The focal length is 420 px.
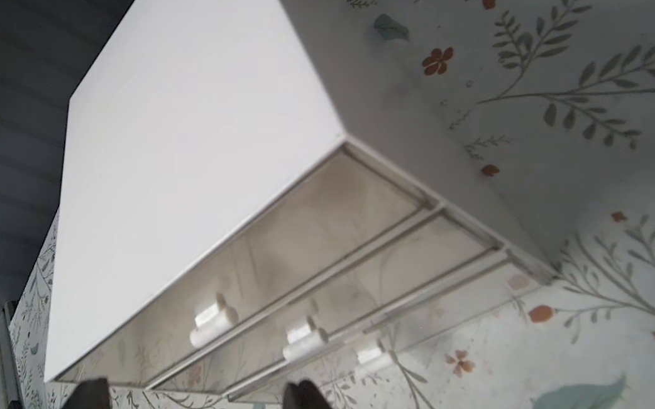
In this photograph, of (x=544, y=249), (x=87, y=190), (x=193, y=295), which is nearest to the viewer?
(x=193, y=295)

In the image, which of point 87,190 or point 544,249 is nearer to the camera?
point 87,190

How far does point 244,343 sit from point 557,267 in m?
0.13

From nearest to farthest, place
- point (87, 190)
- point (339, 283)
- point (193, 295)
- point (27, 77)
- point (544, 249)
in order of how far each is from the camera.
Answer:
point (193, 295) → point (339, 283) → point (87, 190) → point (544, 249) → point (27, 77)

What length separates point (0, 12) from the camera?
49.2cm

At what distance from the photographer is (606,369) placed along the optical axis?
19.5cm

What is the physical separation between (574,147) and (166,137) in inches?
6.81

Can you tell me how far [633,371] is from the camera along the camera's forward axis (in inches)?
7.52

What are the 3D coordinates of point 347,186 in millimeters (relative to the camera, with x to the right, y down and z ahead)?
(3, -5, 110)

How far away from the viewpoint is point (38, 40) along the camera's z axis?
0.54 metres

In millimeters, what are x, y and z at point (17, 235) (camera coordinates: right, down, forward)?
(-507, 54, 597)

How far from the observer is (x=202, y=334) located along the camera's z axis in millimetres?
142

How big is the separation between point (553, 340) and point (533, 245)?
0.113 ft

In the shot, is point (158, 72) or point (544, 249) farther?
point (544, 249)

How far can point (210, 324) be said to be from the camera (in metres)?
0.14

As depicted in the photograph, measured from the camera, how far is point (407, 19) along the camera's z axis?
11.16 inches

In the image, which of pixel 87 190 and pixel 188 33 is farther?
pixel 87 190

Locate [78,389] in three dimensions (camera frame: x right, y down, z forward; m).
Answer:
(-0.052, 0.037, 0.082)

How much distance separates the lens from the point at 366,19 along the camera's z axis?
0.999 ft

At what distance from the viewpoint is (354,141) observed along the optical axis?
0.326ft

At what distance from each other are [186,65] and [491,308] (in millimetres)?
162

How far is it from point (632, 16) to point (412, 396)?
0.594 feet

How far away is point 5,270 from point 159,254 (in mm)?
680
